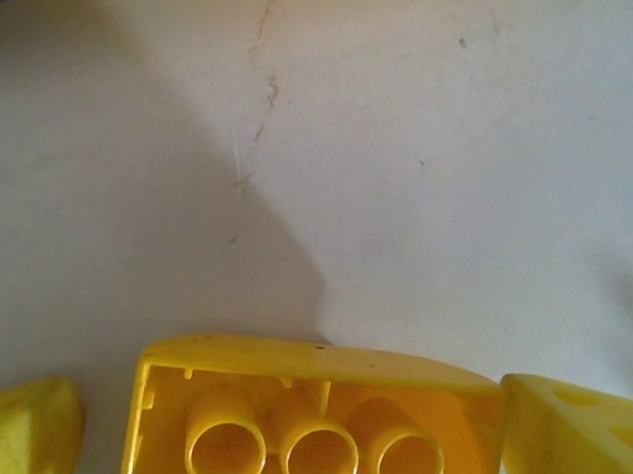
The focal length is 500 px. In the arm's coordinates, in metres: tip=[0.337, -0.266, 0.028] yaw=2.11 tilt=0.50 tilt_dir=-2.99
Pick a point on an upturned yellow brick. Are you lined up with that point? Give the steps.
Upturned yellow brick: at (316, 426)
Going straight down, the gripper lands at: (286, 401)
Offset right in the image ≈ 0.002 m
Offset up in the image ≈ 0.001 m
Image right, in the arm's axes = (cos(yaw), sin(yaw)) = (cos(2.11), sin(2.11)) = (-0.513, 0.858)
Image up, in the arm's axes = (-sin(yaw), cos(yaw)) = (-0.858, -0.513)
Move = offset right × image right + offset up × image up = 0.002 × (-0.513, 0.858) + 0.001 × (-0.858, -0.513) = (-0.002, 0.001) m
Goal = tip + move = (0.337, -0.266) + (-0.002, 0.001) = (0.335, -0.265) m
Length of the move = √((-0.002)² + 0.001²) = 0.002 m
Lined up (within 0.02 m)? 0.002 < 0.02, so yes
